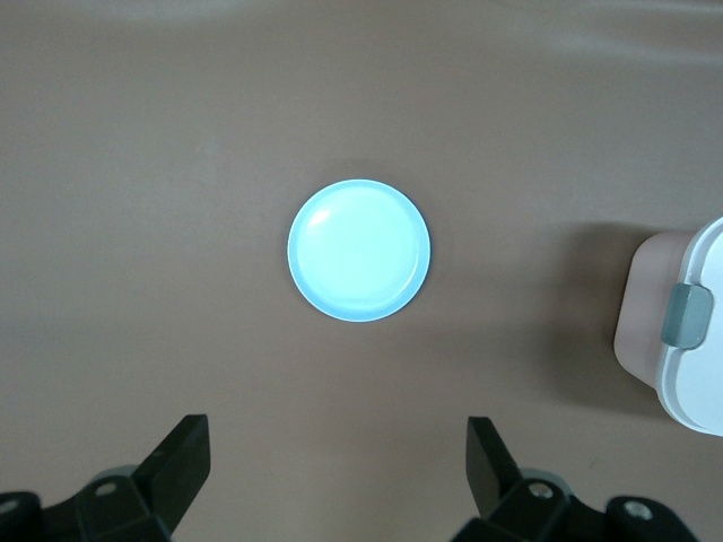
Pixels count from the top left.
camera to point (477, 279) distance pls
(in centimeters) Roughly is fine. 59 cm
Point (210, 145): more than 30 cm from the lens or not? Answer yes or no. yes
What depth does the camera see point (139, 121) at in centimeters? Roughly is fine. 57 cm
Is point (181, 33) at less than 80 cm from the camera? Answer yes or no. yes
